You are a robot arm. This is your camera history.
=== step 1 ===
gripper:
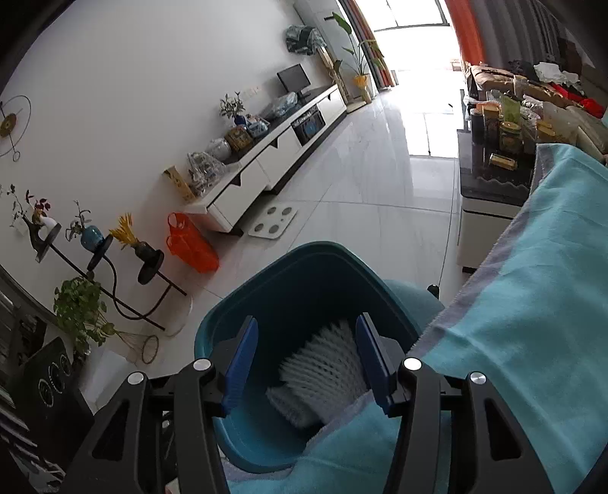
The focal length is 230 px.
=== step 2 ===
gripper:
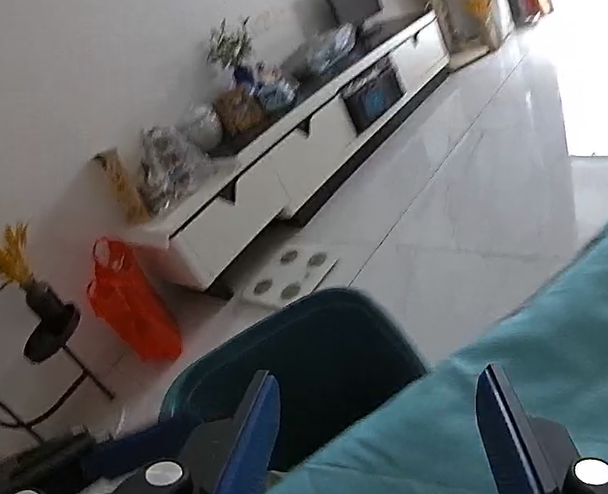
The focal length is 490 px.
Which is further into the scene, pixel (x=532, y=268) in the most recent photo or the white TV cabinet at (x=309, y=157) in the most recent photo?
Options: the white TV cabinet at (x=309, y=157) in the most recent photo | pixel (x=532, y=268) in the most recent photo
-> the white TV cabinet at (x=309, y=157) in the most recent photo
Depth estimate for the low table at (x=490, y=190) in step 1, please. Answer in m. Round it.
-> 0.5 m.
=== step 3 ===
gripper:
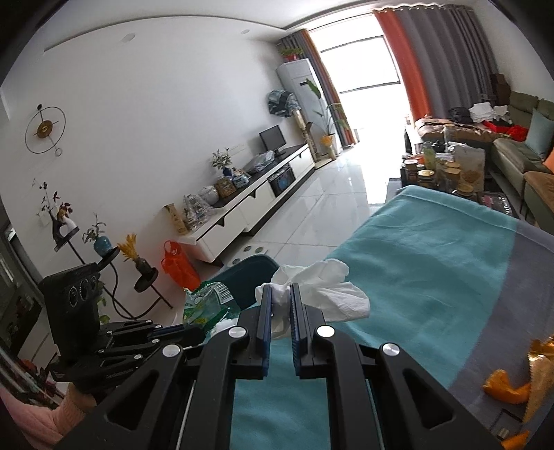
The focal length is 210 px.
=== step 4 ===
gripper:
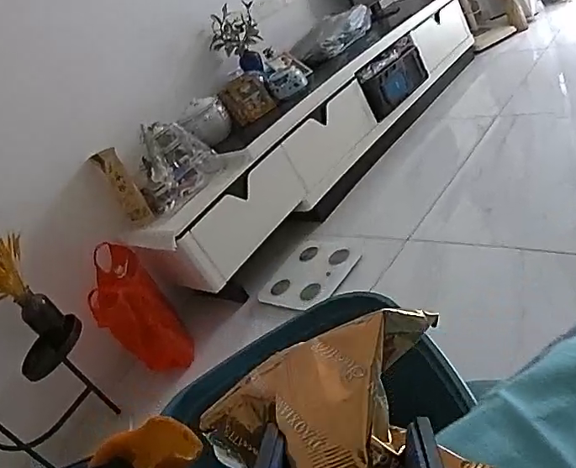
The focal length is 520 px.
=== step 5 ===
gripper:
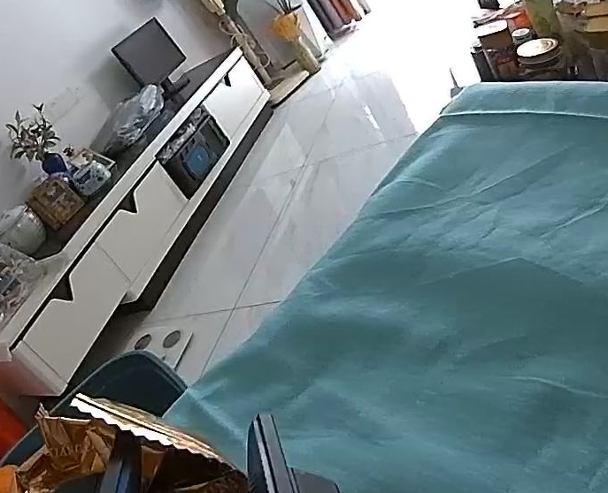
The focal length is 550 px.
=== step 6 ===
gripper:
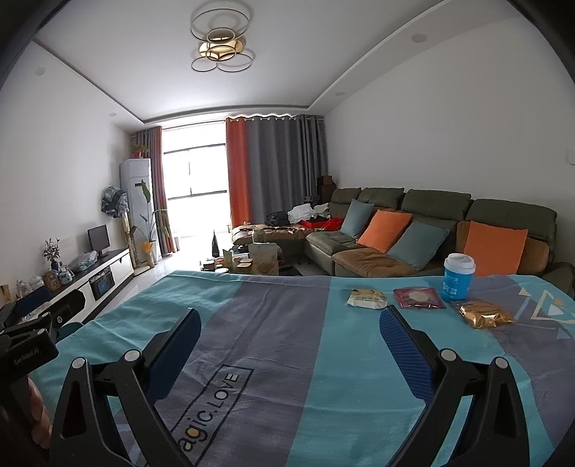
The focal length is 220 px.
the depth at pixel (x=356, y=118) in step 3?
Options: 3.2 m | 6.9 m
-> 3.2 m
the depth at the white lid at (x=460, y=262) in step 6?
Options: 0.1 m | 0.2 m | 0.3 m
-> 0.3 m
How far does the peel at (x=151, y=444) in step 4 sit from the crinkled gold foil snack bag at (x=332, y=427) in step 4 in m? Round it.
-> 0.1 m.
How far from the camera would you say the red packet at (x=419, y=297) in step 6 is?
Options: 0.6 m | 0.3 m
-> 0.3 m
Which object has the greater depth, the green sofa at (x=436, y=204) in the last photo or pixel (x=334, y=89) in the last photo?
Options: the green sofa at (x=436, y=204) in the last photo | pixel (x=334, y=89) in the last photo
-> pixel (x=334, y=89) in the last photo
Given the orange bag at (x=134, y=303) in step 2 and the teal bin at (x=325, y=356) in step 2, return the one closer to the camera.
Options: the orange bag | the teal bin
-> the teal bin
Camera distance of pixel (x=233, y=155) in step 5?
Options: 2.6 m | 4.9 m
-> 2.6 m
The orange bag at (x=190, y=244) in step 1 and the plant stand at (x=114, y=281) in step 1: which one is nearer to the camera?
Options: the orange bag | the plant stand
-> the plant stand
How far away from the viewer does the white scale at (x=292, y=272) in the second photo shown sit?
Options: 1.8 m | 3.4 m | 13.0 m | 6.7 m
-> 1.8 m
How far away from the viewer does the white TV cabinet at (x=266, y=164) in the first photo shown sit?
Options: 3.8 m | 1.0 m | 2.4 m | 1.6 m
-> 1.6 m
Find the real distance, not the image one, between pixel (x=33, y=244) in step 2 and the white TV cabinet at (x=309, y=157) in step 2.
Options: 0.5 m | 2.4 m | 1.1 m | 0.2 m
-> 1.1 m
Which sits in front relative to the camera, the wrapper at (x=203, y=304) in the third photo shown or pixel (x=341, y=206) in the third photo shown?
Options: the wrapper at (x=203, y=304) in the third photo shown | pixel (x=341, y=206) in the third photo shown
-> the wrapper at (x=203, y=304) in the third photo shown
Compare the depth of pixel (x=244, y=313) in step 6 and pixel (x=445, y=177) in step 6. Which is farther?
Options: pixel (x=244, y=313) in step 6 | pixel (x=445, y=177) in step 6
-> pixel (x=445, y=177) in step 6
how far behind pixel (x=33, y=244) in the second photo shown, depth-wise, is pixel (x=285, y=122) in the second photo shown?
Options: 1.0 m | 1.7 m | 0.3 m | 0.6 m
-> 0.3 m
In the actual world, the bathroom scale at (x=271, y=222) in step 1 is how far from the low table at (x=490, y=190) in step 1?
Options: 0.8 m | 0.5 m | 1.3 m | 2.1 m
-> 1.3 m
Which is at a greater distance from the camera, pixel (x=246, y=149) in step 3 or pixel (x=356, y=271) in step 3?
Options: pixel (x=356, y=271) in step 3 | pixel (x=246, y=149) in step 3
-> pixel (x=246, y=149) in step 3
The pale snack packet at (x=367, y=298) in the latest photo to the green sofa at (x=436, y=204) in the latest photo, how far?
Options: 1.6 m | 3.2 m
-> 1.6 m
